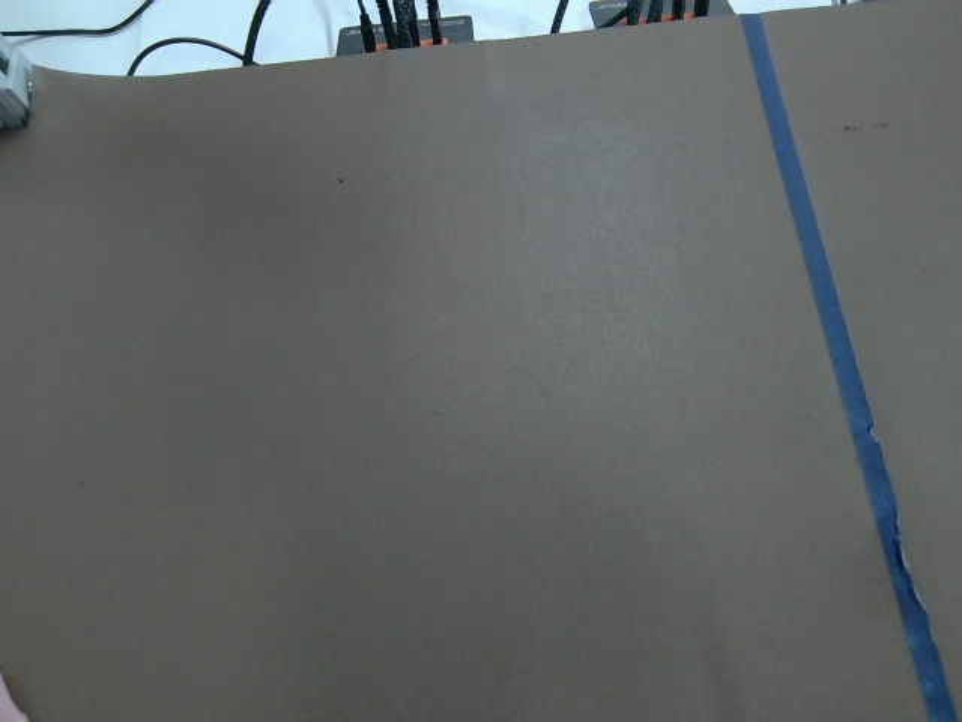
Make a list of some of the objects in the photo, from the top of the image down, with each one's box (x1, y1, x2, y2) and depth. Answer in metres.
- black cable: [358, 0, 376, 53]; 0.452 m
- black cable: [394, 0, 412, 48]; 0.415 m
- blue tape strip: [743, 15, 957, 722]; 0.250 m
- gray power strip: [337, 15, 473, 57]; 0.470 m

